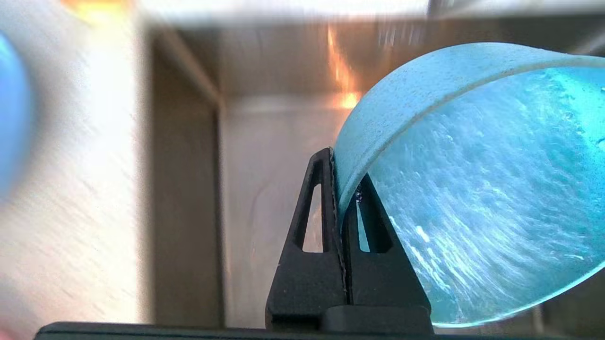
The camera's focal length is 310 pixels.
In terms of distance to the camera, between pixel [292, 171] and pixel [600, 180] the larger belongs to pixel [292, 171].
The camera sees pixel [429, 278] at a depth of 140 mm.
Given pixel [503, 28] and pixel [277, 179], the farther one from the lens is pixel [277, 179].
